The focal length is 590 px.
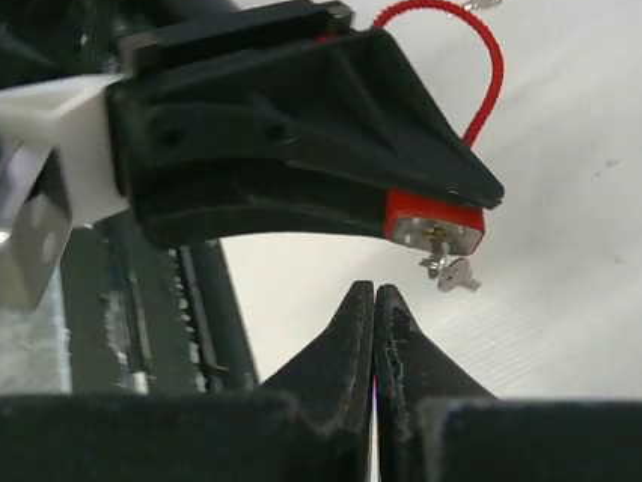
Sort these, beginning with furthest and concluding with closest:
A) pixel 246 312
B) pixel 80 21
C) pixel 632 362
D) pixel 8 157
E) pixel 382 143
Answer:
1. pixel 246 312
2. pixel 632 362
3. pixel 80 21
4. pixel 382 143
5. pixel 8 157

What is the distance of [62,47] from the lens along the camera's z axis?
25.3 centimetres

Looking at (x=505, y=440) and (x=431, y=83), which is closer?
(x=505, y=440)

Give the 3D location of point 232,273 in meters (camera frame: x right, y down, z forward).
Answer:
(-0.065, 0.024, 0.451)

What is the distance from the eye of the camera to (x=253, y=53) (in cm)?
19.5

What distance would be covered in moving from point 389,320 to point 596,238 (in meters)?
0.255

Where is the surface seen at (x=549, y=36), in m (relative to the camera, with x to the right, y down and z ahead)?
(0.155, -0.139, 0.384)

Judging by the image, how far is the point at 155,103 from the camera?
0.175 metres

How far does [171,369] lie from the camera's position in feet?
1.469

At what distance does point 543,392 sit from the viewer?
312mm

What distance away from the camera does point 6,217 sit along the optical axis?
171 mm

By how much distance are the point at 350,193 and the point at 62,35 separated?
0.447ft

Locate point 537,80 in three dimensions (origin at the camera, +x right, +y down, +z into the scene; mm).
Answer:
(144, -107, 378)

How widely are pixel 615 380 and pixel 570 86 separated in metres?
0.186

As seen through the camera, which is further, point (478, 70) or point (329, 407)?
point (478, 70)

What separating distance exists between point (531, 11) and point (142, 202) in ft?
1.044

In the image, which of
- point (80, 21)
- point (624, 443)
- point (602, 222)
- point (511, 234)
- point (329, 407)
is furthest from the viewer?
point (511, 234)

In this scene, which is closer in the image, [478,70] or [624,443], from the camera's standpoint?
[624,443]

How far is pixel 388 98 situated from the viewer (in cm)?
21.6

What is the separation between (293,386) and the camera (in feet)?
0.277

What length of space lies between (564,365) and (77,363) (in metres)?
0.374

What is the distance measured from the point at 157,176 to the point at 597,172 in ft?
0.843

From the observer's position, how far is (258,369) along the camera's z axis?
0.410 m
